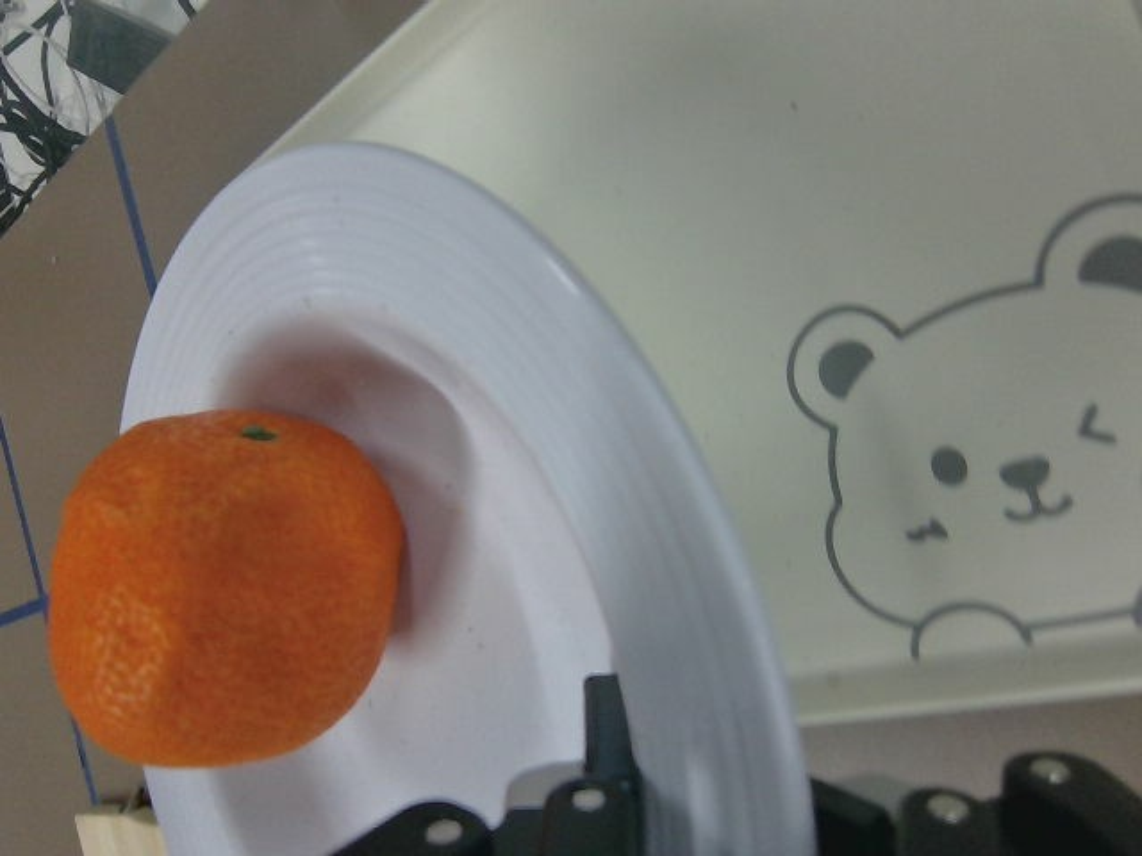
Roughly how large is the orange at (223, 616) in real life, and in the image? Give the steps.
True size ≈ 7.1 cm
Edges: (213, 765), (237, 411)
Size in pixels = √((237 − 213)² + (765 − 411)²) = 355 px
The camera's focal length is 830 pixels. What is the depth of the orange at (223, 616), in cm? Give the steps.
Distance = focal length × true size ÷ size in pixels = 830 × 7.1 ÷ 355 = 16.6 cm
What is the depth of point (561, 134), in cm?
28.2
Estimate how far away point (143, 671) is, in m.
0.15
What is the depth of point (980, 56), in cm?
20.7
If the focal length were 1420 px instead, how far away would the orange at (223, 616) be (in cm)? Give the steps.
Distance = focal length × true size ÷ size in pixels = 1420 × 7.1 ÷ 355 = 28.4 cm
